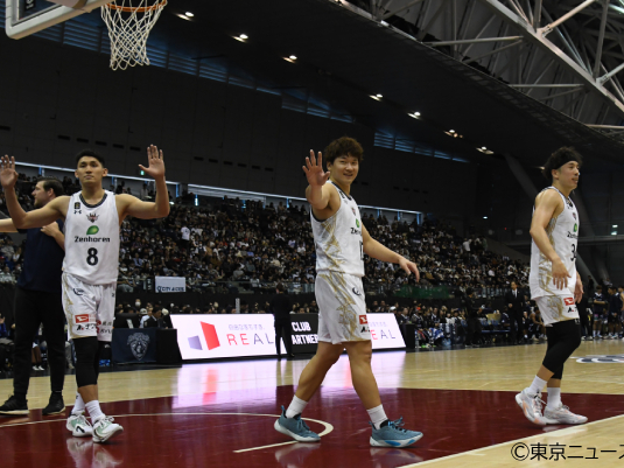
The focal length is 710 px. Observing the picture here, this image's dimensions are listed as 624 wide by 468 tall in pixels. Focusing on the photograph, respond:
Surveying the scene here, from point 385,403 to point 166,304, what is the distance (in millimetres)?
14057

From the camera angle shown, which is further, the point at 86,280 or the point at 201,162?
the point at 201,162

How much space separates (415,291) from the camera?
90.2 feet

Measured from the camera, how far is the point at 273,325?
1812 centimetres

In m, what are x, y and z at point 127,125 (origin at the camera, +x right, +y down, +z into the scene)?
(-8.65, -5.09, 33.65)

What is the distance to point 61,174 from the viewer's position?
3307 centimetres

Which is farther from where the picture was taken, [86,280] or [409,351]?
[409,351]

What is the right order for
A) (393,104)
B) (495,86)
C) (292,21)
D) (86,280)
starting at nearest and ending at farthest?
(86,280) < (292,21) < (495,86) < (393,104)

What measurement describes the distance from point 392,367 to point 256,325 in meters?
5.32

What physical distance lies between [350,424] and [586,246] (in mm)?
45390

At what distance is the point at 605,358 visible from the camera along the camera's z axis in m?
13.9

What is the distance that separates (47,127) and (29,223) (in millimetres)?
27912

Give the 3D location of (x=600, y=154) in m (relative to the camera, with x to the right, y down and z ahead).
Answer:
(16.83, -4.63, 41.20)

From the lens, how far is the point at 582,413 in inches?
232

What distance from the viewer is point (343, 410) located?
659 centimetres

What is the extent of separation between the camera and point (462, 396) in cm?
765

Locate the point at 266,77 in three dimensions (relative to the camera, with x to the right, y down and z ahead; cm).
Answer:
(-229, -788, 3597)

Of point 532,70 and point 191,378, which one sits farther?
point 532,70

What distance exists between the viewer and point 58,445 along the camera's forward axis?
16.0 ft

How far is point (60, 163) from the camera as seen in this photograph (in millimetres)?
31806

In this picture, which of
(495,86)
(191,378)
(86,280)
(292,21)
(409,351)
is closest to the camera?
(86,280)

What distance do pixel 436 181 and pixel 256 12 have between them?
87.8ft

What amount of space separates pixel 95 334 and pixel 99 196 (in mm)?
1062
